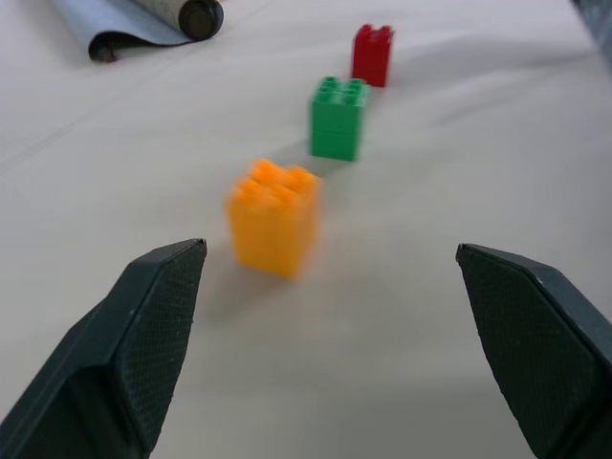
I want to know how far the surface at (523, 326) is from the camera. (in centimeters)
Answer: 7.3 centimeters
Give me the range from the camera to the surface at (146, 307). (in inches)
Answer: 2.6 inches
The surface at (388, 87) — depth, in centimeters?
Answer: 31.1 centimeters
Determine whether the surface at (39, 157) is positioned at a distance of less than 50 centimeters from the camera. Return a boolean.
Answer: true
